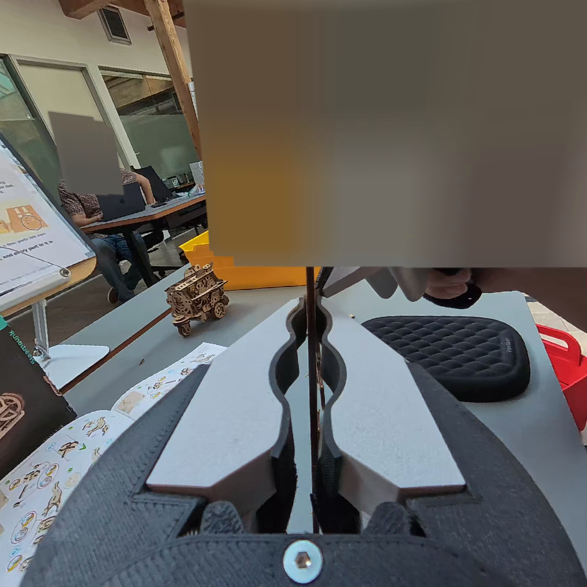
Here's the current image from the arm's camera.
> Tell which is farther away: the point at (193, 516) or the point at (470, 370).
the point at (470, 370)
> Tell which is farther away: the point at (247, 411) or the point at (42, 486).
the point at (42, 486)
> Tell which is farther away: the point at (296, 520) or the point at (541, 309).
the point at (541, 309)
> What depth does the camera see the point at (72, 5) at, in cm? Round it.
467cm
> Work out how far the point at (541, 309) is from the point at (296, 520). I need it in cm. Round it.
187cm
